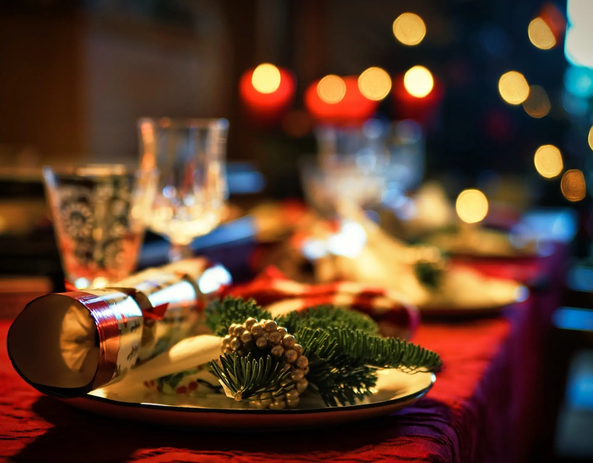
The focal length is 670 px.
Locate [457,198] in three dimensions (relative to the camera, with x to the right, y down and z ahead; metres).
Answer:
(0.59, -0.12, 2.45)

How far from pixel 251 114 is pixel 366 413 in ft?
7.33

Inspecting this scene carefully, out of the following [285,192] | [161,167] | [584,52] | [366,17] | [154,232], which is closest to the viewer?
[161,167]

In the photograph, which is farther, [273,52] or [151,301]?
[273,52]

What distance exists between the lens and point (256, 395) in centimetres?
45

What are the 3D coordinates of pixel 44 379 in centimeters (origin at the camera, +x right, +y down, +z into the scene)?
(-17, 10, 45)

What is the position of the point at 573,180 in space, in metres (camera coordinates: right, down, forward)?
(1.68, -0.31, 4.06)

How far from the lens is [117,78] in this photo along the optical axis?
4773 mm

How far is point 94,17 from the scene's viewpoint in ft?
14.5

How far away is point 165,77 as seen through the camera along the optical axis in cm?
539

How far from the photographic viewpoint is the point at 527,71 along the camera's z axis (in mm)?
4359

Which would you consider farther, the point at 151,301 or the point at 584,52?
the point at 584,52

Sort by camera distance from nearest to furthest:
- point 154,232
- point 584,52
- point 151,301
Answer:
point 151,301 < point 154,232 < point 584,52

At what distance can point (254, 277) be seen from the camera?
46.9 inches

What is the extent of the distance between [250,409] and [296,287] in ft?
0.93

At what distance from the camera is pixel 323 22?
6.09 m

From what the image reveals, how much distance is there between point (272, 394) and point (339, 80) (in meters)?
2.55

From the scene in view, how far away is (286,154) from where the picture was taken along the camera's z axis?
3061 millimetres

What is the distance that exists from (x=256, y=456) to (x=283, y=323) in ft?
0.36

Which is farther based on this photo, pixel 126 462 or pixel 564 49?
pixel 564 49

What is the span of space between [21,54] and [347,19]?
9.65 ft

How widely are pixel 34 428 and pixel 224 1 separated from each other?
589 centimetres

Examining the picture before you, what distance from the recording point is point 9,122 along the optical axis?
176 inches
